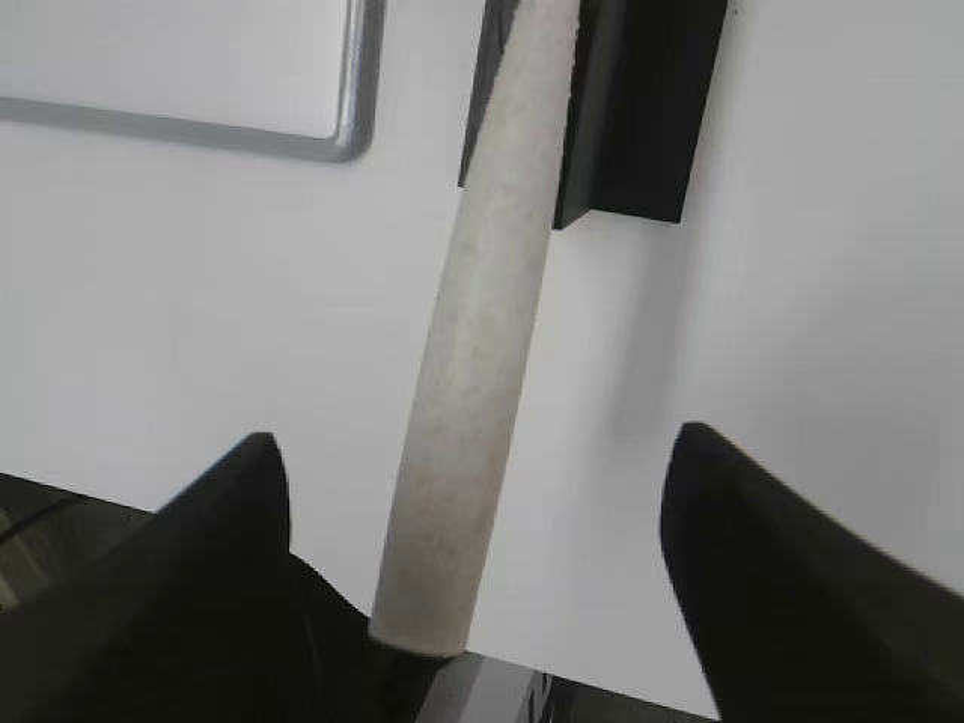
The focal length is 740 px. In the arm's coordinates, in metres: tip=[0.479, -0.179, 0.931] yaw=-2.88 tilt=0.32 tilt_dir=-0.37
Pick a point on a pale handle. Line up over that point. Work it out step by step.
Pale handle: pixel (473, 332)
Spot straight below the gripper: (491, 465)
Gap right in the picture ≈ -0.003 m
Gap up in the picture ≈ 0.024 m
Picture right, in the arm's axes = (cos(yaw), sin(yaw)) = (cos(-2.88), sin(-2.88)) = (-0.966, -0.259)
Picture up, in the arm's axes = (-sin(yaw), cos(yaw)) = (0.259, -0.966)
Move = gap right · picture right + gap up · picture up = -0.003 · (-0.966, -0.259) + 0.024 · (0.259, -0.966) = (0.009, -0.022) m
New position = tip + move = (0.479, -0.179) + (0.009, -0.022) = (0.488, -0.201) m
Length of the move = √(0.009² + (-0.022)²) = 0.024 m
Lined up before the move (within 0.02 m)? 0.024 ≥ 0.02, so no
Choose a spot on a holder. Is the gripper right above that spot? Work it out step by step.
Holder: pixel (639, 106)
Spot straight below the gripper: (491, 465)
Gap right in the picture ≈ 0.017 m
Gap up in the picture ≈ 0.069 m
Picture right, in the arm's axes = (cos(yaw), sin(yaw)) = (cos(-2.88), sin(-2.88)) = (-0.966, -0.259)
Picture up, in the arm's axes = (-sin(yaw), cos(yaw)) = (0.259, -0.966)
Move = gap right · picture right + gap up · picture up = 0.017 · (-0.966, -0.259) + 0.069 · (0.259, -0.966) = (0.001, -0.071) m
New position = tip + move = (0.479, -0.179) + (0.001, -0.071) = (0.480, -0.250) m
Length of the move = √(0.001² + (-0.071)²) = 0.071 m
Lined up (within 0.02 m)? 0.071 ≥ 0.02, so no
